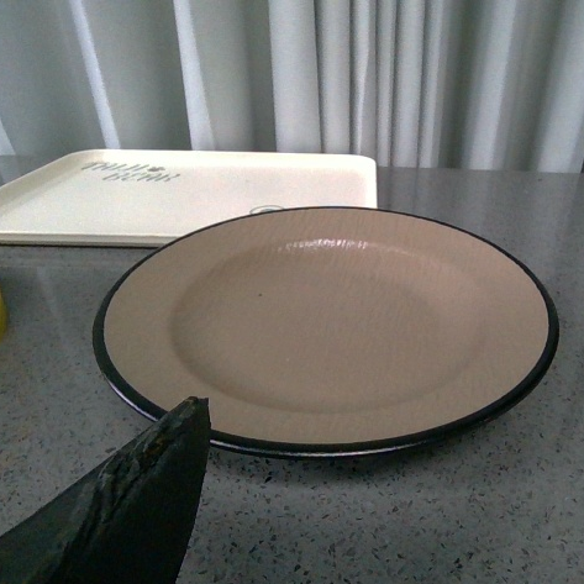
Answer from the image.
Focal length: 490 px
The z-distance from the camera to the tan plate @ (335, 330) is 11 inches.
